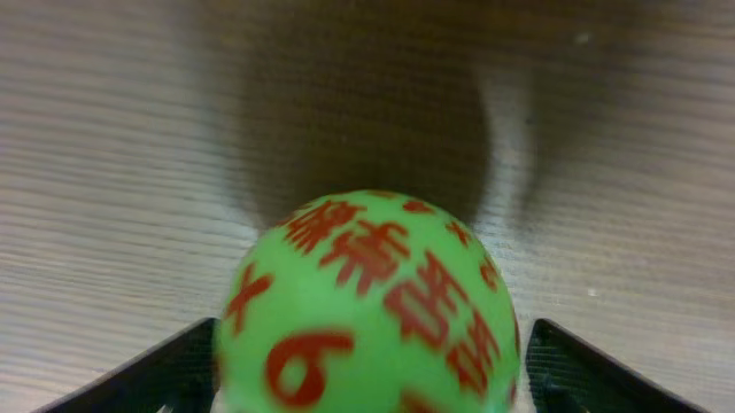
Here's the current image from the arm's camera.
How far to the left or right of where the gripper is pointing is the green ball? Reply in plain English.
It comes to 0.1 centimeters right.
